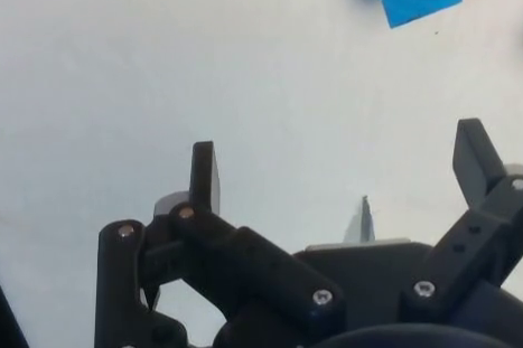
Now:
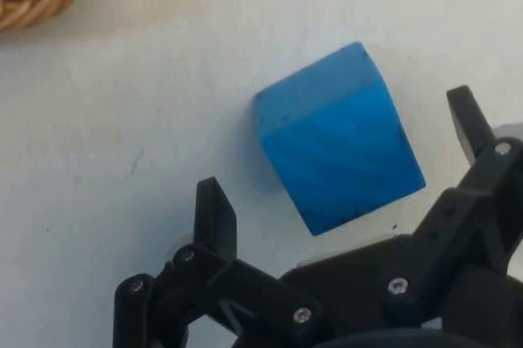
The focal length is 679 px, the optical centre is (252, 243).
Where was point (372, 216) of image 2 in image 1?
[423, 24]
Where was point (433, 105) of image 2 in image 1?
out of view
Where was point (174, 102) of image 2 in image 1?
out of view
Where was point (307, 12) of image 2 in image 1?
out of view
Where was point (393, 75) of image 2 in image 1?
out of view
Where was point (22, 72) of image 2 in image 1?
out of view
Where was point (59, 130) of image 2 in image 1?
out of view
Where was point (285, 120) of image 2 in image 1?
out of view
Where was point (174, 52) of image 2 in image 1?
out of view
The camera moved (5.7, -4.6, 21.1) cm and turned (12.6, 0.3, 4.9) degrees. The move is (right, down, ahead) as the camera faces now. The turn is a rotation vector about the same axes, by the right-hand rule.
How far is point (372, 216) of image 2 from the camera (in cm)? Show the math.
Same point in image 1: (423, 24)
Lens distortion: small
With the camera's turn undone = (423, 24) rotated by (-12.6, -0.3, -4.9) degrees = (399, 168)
Shift in y = 168 - 216 = -48 px
Pixels from centre = 168 - 243 = -75 px
Depth = (focal length · move down - pixels from centre · move ahead) / shift = (679 · (-4.6) - (-75) · 21.1) / (-48) = (-3123.4 - (-1582.5)) / (-48) = -1540.9 / (-48) = 32.1 cm
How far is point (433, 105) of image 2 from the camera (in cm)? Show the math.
Same point in image 1: out of view, so can't triangulate
Estimated depth ≈ 29.6 cm
